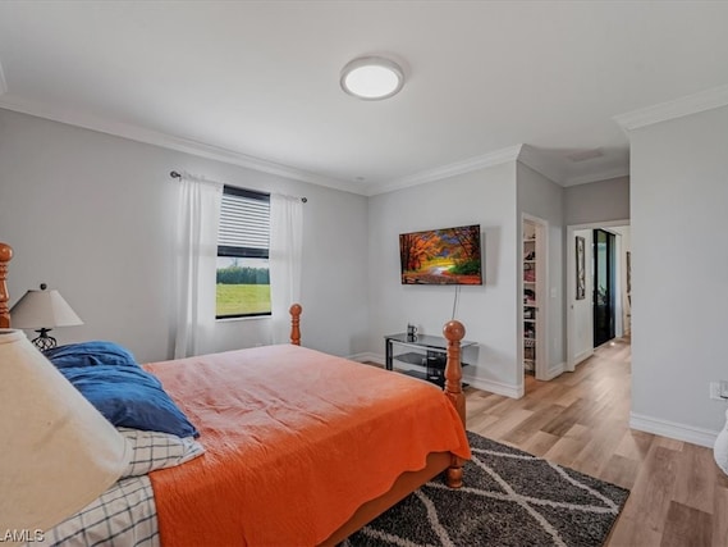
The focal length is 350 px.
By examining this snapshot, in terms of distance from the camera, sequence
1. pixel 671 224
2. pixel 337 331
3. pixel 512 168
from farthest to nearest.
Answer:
pixel 337 331 → pixel 512 168 → pixel 671 224

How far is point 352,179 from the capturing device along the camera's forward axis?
4819 millimetres

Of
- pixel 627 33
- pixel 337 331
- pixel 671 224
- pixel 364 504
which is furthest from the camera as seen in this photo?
pixel 337 331

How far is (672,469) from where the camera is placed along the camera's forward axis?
2293mm

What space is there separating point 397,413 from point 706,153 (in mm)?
3022

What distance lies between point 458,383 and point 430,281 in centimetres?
222

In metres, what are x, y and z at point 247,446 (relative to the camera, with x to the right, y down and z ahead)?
(-0.46, 0.68, 1.38)

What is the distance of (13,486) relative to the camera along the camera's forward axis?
0.45 m

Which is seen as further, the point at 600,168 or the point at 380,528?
the point at 600,168

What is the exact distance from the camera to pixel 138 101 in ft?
8.84

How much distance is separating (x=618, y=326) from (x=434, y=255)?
5.63 meters

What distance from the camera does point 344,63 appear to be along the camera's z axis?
2.21 meters

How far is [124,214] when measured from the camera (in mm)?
3142

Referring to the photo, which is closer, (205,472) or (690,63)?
(205,472)

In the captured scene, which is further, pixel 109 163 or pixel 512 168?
pixel 512 168

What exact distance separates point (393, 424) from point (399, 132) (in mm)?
2560

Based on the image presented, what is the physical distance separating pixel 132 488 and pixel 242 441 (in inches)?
15.4

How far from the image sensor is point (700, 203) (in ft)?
8.57

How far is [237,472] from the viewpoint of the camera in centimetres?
125

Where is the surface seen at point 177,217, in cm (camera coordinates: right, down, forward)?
(-183, -55, 344)

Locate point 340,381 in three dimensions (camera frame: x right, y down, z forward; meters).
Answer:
(-0.14, 0.68, 2.19)

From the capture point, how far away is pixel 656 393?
279 cm

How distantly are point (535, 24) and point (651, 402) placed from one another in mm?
2946
